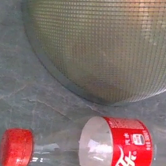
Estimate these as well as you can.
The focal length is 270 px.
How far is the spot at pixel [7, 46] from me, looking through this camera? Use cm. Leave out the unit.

28.7

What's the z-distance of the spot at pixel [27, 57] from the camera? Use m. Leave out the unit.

0.293

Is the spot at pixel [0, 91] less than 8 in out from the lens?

no

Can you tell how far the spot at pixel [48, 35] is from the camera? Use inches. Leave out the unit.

10.5

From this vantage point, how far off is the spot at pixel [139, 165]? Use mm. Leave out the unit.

242

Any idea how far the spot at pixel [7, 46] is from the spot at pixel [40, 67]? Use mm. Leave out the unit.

39

